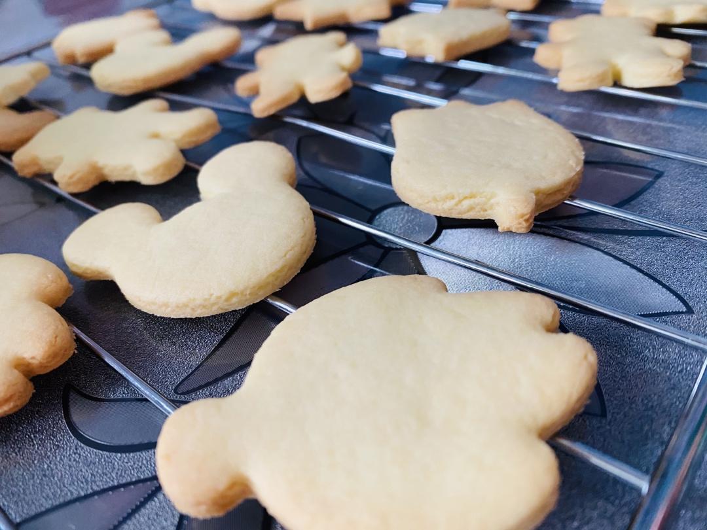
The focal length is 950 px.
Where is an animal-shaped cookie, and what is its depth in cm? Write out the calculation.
Location: (205, 239)
Edge pixels: (76, 273), (307, 205)
Size in pixels = √((307 − 76)² + (273 − 205)²) = 241 px
True size ≈ 5.3 cm
Distance from the camera = focal length × true size ÷ size in pixels = 950 × 5.3 ÷ 241 = 20.9 cm
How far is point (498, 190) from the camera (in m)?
0.209
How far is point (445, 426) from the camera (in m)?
0.167
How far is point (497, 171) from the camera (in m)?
0.214
